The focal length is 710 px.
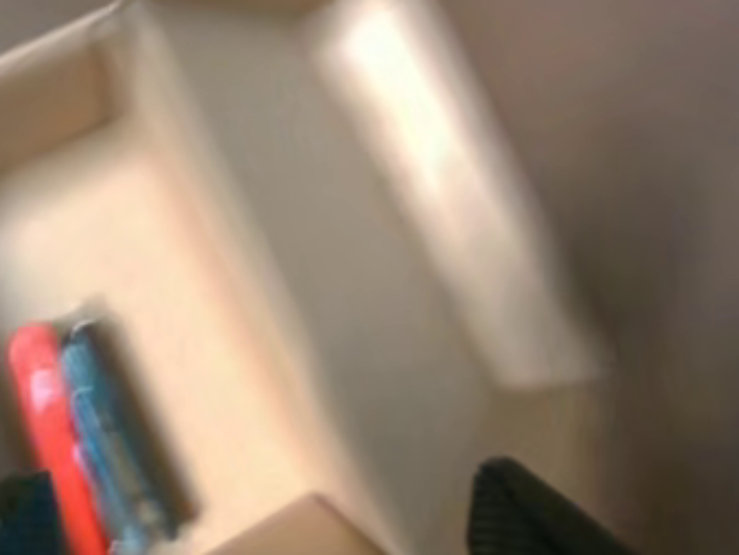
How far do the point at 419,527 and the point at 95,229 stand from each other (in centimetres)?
17.5

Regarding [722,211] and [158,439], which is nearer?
[158,439]

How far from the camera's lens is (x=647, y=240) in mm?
377

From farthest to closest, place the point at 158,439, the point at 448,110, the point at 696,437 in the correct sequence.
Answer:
the point at 696,437 > the point at 448,110 > the point at 158,439

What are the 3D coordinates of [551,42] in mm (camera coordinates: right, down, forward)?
(88, -116, 368)

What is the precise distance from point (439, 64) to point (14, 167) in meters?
0.202

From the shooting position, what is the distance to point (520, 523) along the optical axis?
0.082 metres

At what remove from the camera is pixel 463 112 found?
35.1 cm

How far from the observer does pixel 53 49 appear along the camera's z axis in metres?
0.197

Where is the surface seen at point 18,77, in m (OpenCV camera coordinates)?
(-0.103, -0.059, 0.196)

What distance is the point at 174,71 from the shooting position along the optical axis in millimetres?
234

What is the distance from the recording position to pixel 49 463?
27.8 cm

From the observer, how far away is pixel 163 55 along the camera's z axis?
23.1cm

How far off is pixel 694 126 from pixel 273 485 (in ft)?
0.910

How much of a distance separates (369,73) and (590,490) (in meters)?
0.223

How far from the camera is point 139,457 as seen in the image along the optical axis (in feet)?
0.945

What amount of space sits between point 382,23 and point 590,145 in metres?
0.120

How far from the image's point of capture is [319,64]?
0.329 meters

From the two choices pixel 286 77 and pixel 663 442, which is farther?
pixel 663 442

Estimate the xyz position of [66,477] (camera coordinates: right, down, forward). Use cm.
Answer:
(-12.4, 8.2, 27.8)

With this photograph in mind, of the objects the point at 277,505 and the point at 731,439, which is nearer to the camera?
the point at 277,505

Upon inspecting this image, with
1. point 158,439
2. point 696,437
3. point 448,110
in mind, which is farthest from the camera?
point 696,437

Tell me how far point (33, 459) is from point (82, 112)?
5.63 inches
